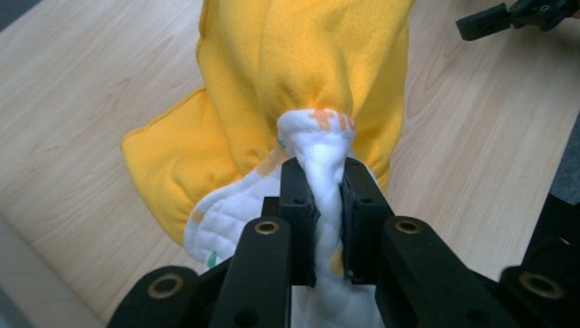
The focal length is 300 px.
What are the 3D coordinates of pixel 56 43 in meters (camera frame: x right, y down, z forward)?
(-0.277, -0.144, 0.349)

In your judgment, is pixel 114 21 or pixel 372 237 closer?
pixel 372 237

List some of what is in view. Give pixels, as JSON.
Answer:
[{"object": "yellow cloth", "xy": [301, 75]}]

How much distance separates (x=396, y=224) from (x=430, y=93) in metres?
0.268

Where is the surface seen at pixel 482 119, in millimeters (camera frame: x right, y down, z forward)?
(183, -43, 281)

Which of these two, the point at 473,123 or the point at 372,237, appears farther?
the point at 473,123

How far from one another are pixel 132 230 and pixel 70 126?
0.138m

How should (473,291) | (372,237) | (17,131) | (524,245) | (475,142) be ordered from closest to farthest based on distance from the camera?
(473,291) < (372,237) < (524,245) < (475,142) < (17,131)

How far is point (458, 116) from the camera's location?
284mm

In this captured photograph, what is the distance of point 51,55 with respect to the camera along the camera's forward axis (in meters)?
0.342

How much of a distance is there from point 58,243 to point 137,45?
22.4 centimetres

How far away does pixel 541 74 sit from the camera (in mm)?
295

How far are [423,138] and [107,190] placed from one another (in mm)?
300

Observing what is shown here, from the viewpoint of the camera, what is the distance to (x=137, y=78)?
12.71 inches

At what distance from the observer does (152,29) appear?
34.9 centimetres

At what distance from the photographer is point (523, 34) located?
0.315 m

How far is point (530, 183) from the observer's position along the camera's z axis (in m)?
0.256

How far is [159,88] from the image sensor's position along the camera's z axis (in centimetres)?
31.7
